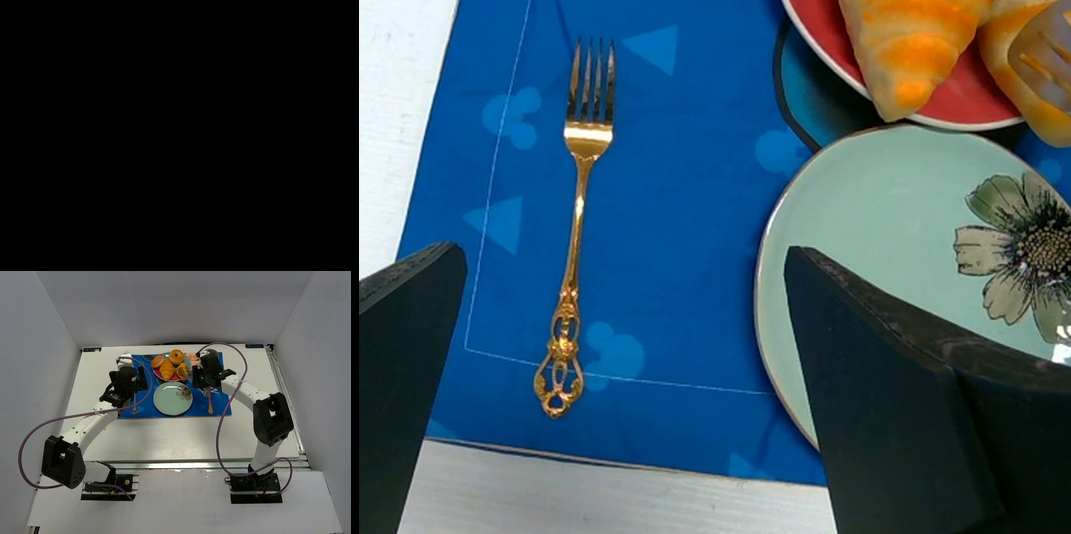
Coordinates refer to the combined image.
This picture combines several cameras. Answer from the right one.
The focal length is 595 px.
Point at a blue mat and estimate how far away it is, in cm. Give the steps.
Pixel: (670, 170)
Opposite edges: (418, 165), (806, 147)
Span in the image = √((806 − 418)² + (165 − 147)²) = 388 px
True span ≈ 22.1 cm
Depth = focal length × true span / span in the image = 595 × 22.1 / 388 = 33.9 cm
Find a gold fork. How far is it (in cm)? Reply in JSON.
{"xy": [576, 232], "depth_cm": 32.7}
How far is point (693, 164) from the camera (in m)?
0.34
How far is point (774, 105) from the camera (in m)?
0.35
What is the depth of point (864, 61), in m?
0.32
